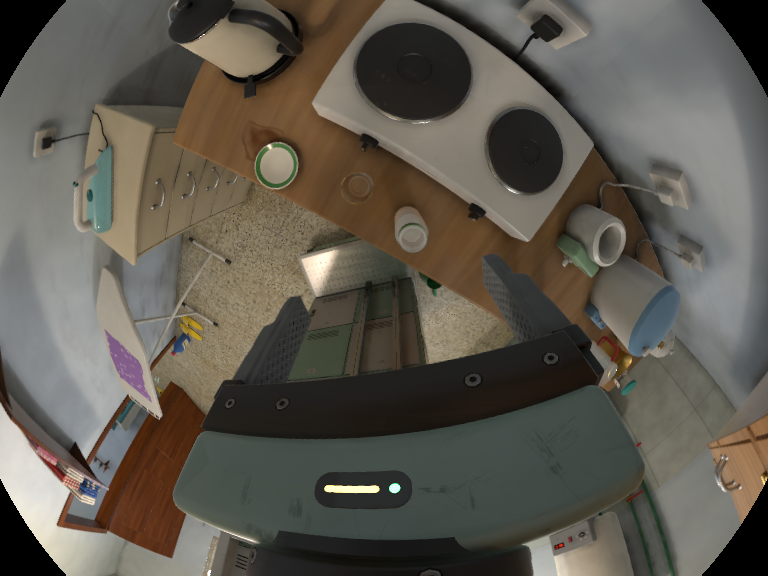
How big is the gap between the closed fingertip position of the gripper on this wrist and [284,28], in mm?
377

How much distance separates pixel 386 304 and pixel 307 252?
538mm

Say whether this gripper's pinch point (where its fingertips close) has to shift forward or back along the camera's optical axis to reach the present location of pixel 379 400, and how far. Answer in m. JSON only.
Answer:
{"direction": "back", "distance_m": 0.095}

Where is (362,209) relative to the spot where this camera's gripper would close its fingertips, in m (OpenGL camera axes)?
(-0.046, 0.155, -0.337)

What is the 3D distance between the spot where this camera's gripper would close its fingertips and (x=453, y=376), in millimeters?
97

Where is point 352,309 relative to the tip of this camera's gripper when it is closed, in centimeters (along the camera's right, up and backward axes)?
(-15.1, -9.9, -104.4)

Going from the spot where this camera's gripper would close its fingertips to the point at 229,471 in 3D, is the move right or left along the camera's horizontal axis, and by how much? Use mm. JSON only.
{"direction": "left", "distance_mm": 41}

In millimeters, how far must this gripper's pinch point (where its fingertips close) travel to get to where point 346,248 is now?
1171

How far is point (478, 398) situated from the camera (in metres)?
0.051

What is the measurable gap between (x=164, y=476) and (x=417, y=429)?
3498mm

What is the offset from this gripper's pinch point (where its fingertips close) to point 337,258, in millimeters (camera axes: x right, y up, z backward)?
(-245, 154, -1164)

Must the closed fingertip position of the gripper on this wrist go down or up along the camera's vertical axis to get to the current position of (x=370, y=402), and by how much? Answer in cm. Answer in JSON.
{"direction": "down", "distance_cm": 2.6}

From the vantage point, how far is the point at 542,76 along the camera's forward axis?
336mm

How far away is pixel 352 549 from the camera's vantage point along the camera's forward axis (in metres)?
0.024

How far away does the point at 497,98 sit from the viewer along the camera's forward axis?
1.026 feet

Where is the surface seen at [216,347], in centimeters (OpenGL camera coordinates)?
(-147.5, -52.4, -190.4)

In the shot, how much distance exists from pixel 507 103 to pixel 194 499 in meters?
0.516

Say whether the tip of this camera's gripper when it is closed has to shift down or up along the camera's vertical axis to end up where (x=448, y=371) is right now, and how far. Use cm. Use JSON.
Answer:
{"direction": "down", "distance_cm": 1.9}

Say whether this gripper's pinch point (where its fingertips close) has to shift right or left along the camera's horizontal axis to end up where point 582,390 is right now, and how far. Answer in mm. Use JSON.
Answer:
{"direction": "right", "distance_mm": 39}

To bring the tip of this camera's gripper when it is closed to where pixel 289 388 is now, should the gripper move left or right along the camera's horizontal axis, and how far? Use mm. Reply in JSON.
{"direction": "left", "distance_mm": 32}
